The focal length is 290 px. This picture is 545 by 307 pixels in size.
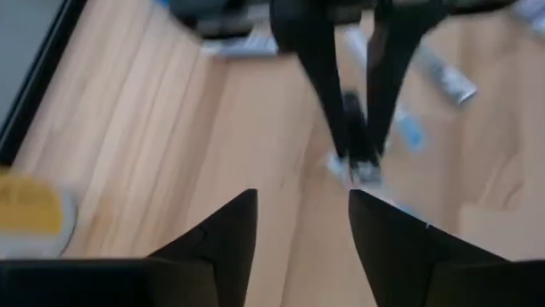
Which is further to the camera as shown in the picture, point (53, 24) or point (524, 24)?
point (53, 24)

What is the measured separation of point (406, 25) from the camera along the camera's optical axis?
0.131 meters

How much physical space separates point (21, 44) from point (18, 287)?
0.621m

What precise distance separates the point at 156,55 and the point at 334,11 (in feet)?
1.038

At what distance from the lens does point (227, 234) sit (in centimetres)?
7.1

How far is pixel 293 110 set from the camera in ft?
1.018

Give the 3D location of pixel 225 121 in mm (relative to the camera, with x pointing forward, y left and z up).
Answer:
(326, 53, 36)

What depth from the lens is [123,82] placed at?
0.381m

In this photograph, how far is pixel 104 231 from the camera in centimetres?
32.0

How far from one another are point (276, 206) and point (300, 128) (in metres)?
0.084

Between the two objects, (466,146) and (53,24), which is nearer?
(466,146)

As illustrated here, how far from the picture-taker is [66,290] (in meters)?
0.036

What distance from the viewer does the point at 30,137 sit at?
0.391 metres

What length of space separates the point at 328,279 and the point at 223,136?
0.588 ft

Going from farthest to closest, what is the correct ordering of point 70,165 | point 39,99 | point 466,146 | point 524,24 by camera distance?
point 39,99 → point 70,165 → point 524,24 → point 466,146

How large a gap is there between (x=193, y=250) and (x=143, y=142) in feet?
1.028

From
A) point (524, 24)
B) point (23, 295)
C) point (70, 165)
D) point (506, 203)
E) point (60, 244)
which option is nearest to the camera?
point (23, 295)

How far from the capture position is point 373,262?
8.5 centimetres

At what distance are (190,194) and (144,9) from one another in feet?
0.946

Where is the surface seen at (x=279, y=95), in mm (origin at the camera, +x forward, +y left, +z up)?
(320, -8, 64)

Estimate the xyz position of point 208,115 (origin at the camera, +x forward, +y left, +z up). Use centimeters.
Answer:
(33.4, 7.4, 4.4)

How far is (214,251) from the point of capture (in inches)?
2.49

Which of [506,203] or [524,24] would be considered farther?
[524,24]
